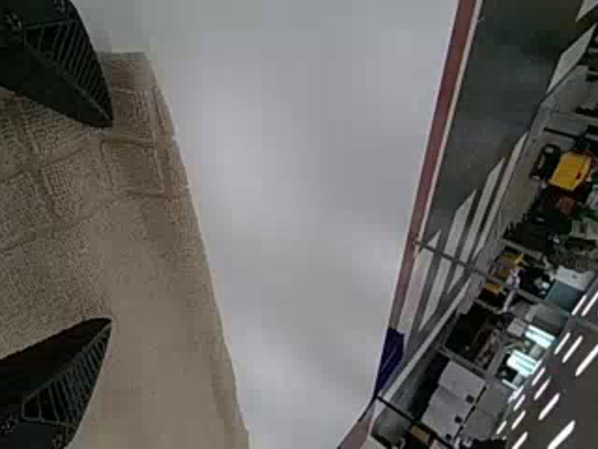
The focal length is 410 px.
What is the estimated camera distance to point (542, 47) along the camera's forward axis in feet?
14.536

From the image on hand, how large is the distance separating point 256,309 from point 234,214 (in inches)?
4.70

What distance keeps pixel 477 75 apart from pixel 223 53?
3.451 meters

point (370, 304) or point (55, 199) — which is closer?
point (55, 199)

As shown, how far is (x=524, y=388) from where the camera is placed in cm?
812.7

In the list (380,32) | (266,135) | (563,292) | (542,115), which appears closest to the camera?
(266,135)

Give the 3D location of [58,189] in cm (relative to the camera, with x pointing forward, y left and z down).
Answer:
(18.0, 11.2, -1.6)

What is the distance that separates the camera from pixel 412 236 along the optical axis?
360.4 centimetres

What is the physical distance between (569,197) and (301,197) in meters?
9.371

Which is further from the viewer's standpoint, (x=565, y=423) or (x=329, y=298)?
(x=565, y=423)

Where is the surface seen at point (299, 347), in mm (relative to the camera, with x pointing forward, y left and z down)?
(489, 0, 147)

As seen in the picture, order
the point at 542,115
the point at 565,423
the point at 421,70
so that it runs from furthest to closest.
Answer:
the point at 565,423 > the point at 542,115 > the point at 421,70

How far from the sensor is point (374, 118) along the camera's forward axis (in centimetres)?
39.2

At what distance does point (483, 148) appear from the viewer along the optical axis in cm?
420.0

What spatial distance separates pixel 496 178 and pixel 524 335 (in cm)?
458.6

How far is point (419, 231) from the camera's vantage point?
143.45 inches

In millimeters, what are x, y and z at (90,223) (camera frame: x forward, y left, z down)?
(201, 108, 0)

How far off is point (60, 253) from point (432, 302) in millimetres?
5967

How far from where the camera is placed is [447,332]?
8.295 meters

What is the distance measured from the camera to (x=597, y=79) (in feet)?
24.366

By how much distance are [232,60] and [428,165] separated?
122.01 inches

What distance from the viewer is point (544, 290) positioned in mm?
8870

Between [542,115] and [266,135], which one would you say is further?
[542,115]
